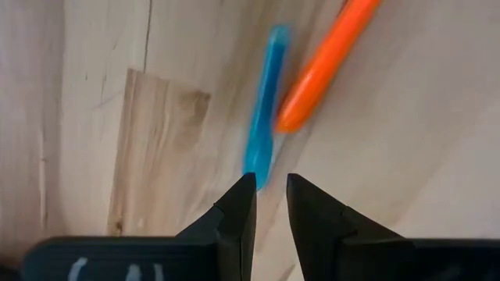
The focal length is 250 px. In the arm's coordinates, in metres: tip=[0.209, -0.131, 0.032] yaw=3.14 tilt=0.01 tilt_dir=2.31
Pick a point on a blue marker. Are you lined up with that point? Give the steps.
Blue marker: at (264, 117)
Going straight down, the gripper lands at: (270, 157)
Offset right in the image ≈ -0.004 m
Offset up in the image ≈ 0.023 m
Image right, in the arm's axes = (cos(yaw), sin(yaw)) = (cos(3.14), sin(3.14)) = (-1.000, 0.002)
Image up, in the arm's axes = (-sin(yaw), cos(yaw)) = (-0.002, -1.000)
Move = offset right · image right + offset up · image up = -0.004 · (-1.000, 0.002) + 0.023 · (-0.002, -1.000) = (0.004, -0.023) m
Target = tip + move = (0.209, -0.131) + (0.004, -0.023) = (0.213, -0.154) m
Length of the move = √(0.004² + (-0.023)²) = 0.023 m
Lined up (within 0.02 m)? 0.023 ≥ 0.02, so no
